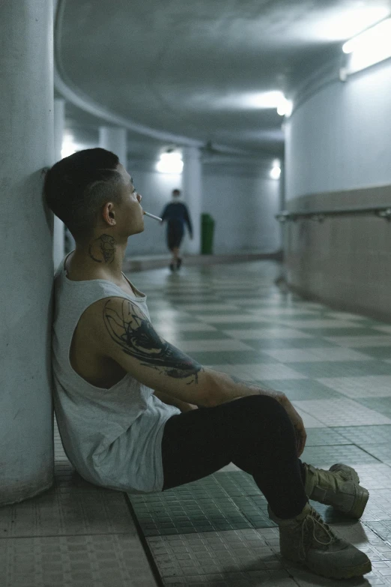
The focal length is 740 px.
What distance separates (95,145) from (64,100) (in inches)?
364

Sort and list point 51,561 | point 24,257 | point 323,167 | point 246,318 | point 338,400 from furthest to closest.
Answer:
1. point 323,167
2. point 246,318
3. point 338,400
4. point 24,257
5. point 51,561

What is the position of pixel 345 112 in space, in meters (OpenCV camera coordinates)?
(2.21, -2.66, 10.92)

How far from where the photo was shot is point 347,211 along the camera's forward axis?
34.7 ft

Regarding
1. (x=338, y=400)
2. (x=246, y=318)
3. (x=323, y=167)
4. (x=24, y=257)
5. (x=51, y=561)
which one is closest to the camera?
(x=51, y=561)

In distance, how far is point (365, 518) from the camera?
114 inches

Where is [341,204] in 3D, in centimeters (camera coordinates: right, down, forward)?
(216, -132, 1099)

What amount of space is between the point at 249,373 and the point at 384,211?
432 cm

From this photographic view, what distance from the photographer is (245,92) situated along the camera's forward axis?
1605 cm

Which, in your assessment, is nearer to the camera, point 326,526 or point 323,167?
point 326,526

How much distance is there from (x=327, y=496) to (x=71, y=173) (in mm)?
1572

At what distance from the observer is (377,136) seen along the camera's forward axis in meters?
9.68

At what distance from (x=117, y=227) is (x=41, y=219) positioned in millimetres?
338

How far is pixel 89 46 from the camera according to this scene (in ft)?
41.1

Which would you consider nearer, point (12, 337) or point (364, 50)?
point (12, 337)

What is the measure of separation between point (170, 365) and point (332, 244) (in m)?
9.07

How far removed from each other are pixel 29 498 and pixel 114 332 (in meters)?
0.85

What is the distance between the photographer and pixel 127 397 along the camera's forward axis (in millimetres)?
2760

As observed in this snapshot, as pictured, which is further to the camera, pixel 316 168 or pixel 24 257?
pixel 316 168

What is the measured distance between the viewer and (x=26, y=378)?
284cm

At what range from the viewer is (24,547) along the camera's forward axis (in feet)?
8.22

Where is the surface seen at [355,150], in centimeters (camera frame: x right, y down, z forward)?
(226, -202, 1047)

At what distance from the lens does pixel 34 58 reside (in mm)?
2855
